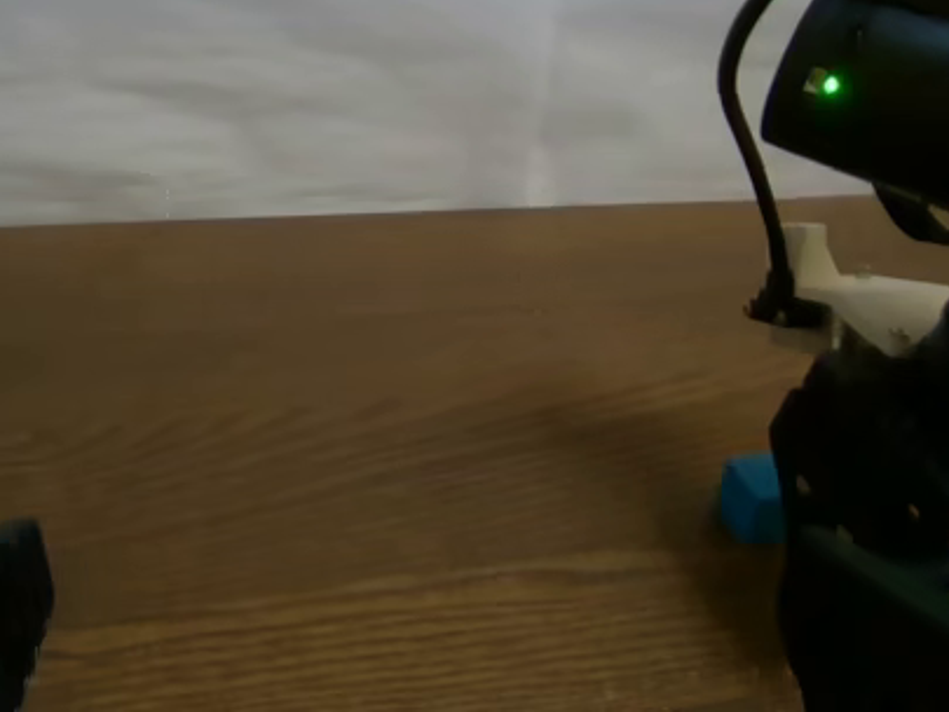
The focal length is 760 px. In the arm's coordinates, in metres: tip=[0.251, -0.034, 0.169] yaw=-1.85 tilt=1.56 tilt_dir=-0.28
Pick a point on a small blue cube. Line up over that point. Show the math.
Small blue cube: at (753, 488)
Where the gripper would land: below the picture
Offset right in the picture ~ 0.152 m
Offset up in the picture ~ 0.201 m
Picture right, in the arm's axes = (cos(yaw), sin(yaw)) = (cos(-1.85), sin(-1.85)) = (-0.276, -0.961)
Picture up, in the arm's axes = (-sin(yaw), cos(yaw)) = (0.961, -0.276)
Move = offset right * picture right + offset up * picture up = 0.152 * (-0.276, -0.961) + 0.201 * (0.961, -0.276) = (0.151, -0.202) m
New position = tip + move = (0.251, -0.034) + (0.151, -0.202) = (0.402, -0.236) m
Distance to move = sqrt(0.151**2 + (-0.202)**2) = 0.252 m
Lined up to begin with (within 0.02 m)? 0.252 >= 0.02, so no
